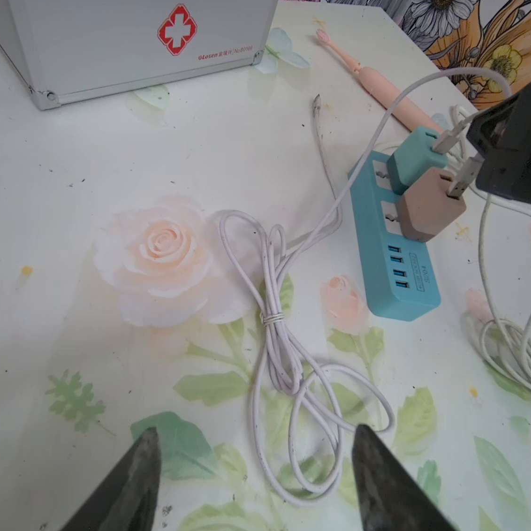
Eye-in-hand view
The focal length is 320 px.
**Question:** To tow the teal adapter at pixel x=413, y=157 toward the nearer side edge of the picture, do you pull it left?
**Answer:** no

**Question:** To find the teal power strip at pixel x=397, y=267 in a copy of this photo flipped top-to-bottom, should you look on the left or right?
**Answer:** right

